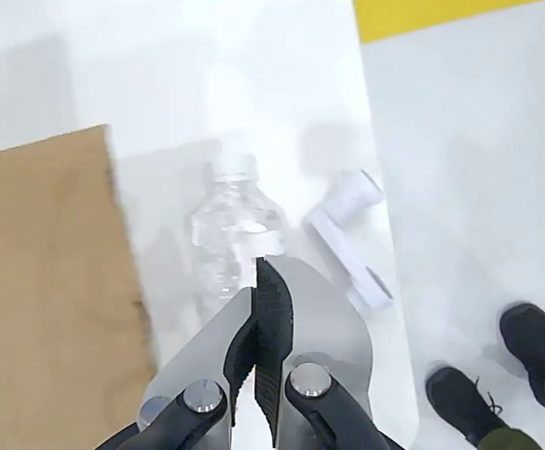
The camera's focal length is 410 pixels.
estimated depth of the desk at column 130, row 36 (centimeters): 36
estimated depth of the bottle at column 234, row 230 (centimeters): 36
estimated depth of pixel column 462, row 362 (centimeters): 95
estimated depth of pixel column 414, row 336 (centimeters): 95
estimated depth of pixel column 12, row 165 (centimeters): 20
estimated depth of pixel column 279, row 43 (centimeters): 35
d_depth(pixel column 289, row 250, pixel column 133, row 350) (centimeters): 16
